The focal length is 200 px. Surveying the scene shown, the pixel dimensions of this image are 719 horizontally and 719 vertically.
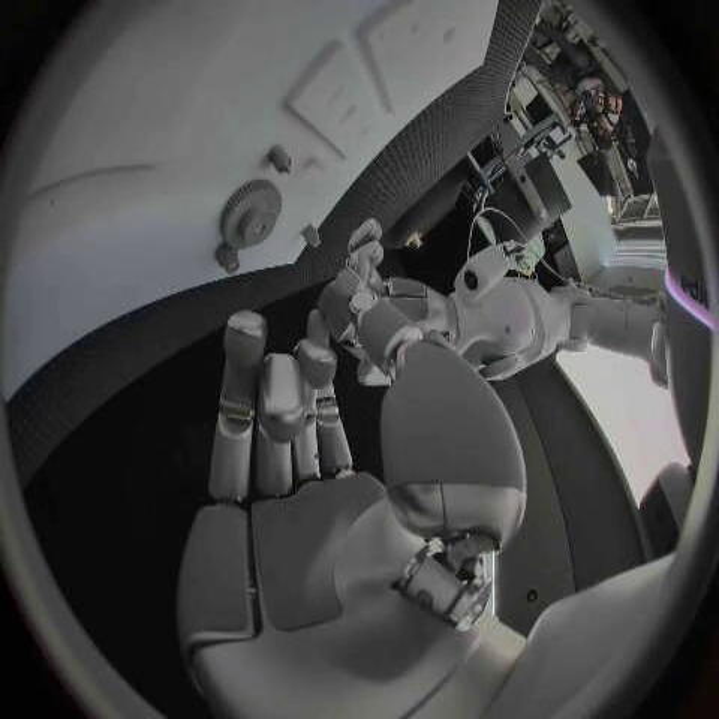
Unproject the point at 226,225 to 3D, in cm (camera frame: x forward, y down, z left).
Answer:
(13.1, -8.7, 10.3)

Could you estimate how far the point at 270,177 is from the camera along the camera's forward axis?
0.137 meters

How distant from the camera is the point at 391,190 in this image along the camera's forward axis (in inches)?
14.01

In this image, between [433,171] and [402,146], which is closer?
[402,146]

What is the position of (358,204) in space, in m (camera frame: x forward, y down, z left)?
(0.316, -0.218, -0.008)

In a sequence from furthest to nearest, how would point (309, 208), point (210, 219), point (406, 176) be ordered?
point (406, 176), point (309, 208), point (210, 219)

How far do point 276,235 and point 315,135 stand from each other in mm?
112

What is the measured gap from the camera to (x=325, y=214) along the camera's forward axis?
26.5 centimetres

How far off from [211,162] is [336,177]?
155 mm

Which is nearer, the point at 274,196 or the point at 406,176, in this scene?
the point at 274,196

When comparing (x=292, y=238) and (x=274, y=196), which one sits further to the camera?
(x=292, y=238)

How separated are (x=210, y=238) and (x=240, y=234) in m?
0.028

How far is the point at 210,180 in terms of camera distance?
0.315 ft

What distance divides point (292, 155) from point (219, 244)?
0.305 ft

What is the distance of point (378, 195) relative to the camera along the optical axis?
0.338 metres

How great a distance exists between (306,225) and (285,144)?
134mm

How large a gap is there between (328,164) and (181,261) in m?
0.162

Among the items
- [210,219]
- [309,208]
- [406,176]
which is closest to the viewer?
[210,219]

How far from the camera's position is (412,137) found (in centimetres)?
22.0

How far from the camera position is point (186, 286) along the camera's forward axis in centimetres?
15.2

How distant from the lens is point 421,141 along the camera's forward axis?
0.246 m

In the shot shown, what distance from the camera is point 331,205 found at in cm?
25.5

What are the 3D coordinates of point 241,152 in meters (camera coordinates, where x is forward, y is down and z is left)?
(0.098, -0.114, 0.077)
